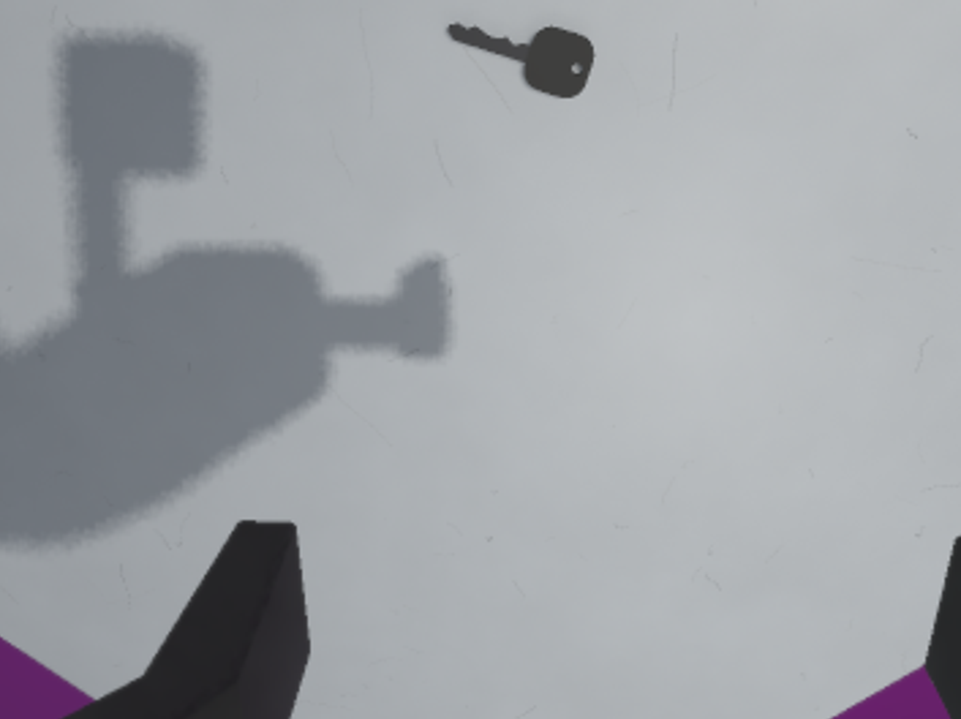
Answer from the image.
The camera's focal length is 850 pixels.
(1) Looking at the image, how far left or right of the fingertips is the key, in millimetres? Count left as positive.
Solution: 8
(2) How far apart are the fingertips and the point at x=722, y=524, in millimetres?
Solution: 297
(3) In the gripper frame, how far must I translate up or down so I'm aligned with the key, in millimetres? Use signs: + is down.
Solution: -24
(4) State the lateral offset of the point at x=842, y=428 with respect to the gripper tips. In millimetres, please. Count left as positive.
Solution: -118
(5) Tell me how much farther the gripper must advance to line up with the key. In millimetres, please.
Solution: 224
